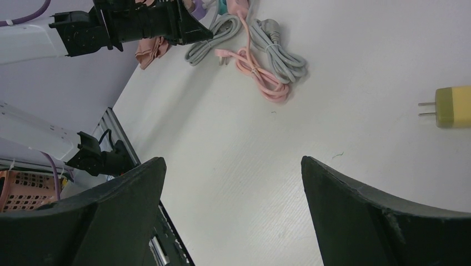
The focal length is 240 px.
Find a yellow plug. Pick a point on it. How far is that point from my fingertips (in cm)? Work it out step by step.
Where the fingertips would meet: at (231, 160), depth ≈ 15.0 cm
Yellow plug: at (452, 106), depth ≈ 25.3 cm
Ahead = object depth − fingertip depth = 25.3 − 15.0 = 10.3 cm
Right of the fingertips ≈ 23.4 cm
Down from the fingertips ≈ -4.6 cm
Total distance = √(ahead² + right² + down²) = √(10.3² + 23.4² + (-4.6)²) = 26.0 cm
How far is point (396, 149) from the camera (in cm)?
29.6
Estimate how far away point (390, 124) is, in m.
0.308
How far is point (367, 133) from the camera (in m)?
0.322
